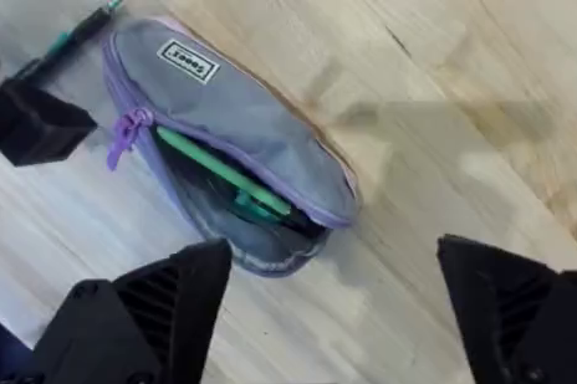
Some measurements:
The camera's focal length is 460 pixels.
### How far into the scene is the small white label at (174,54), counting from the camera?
12.6 inches.

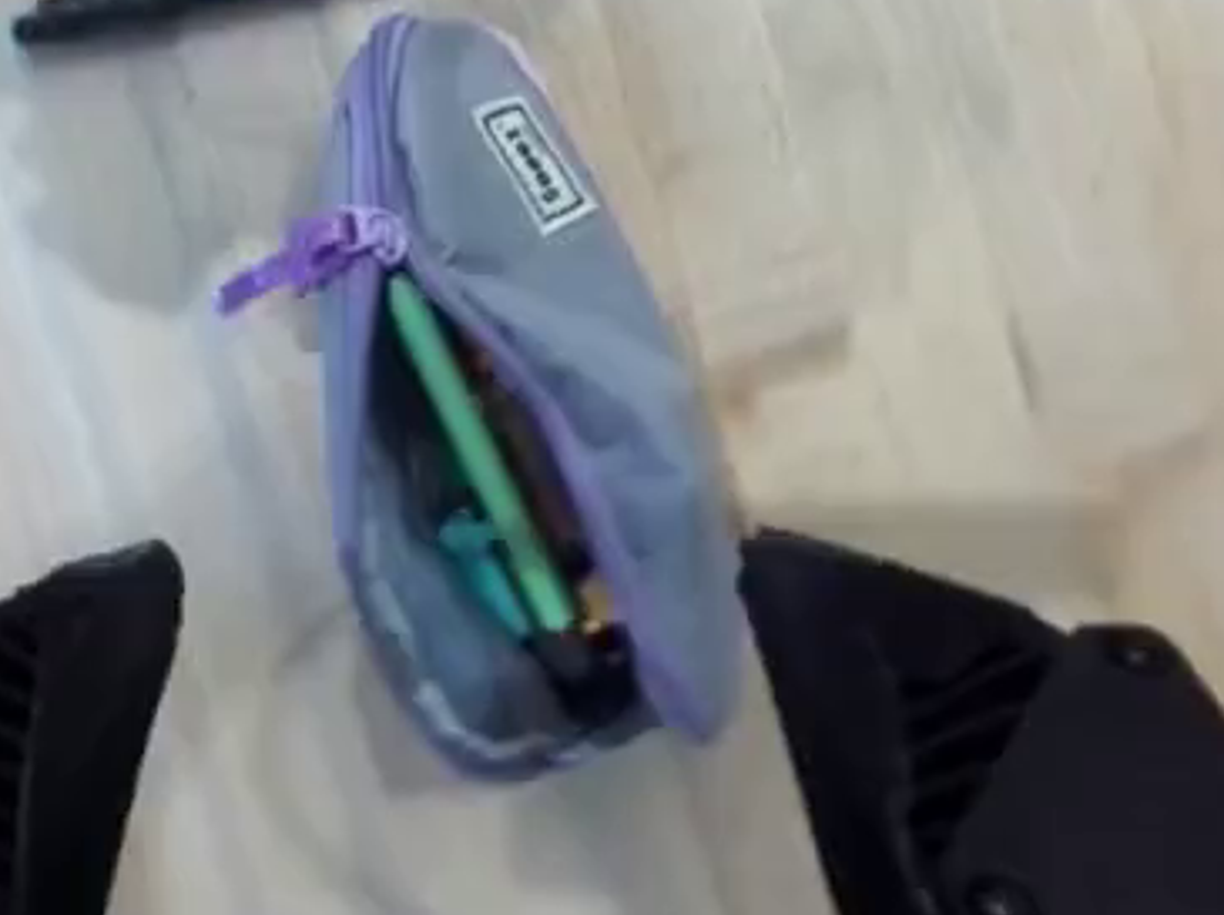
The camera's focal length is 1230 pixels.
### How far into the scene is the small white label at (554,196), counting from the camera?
13.2 inches.

